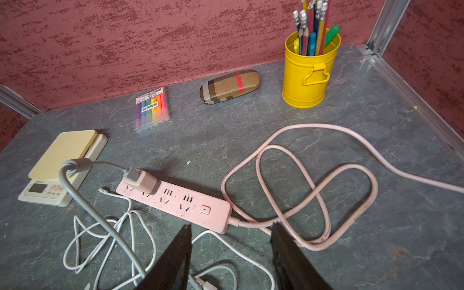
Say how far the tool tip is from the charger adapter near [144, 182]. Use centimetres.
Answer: Approximately 22.2 cm.
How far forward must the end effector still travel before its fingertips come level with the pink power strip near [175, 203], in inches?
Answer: Roughly 5.5 in.
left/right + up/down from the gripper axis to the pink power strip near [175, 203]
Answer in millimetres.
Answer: It's 93 mm to the left and 123 mm down.
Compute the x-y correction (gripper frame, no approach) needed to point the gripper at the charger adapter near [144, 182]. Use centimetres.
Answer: The in-plane displacement from the gripper axis to the charger adapter near [144, 182] amounts to 14.1 cm to the left and 8.6 cm down.
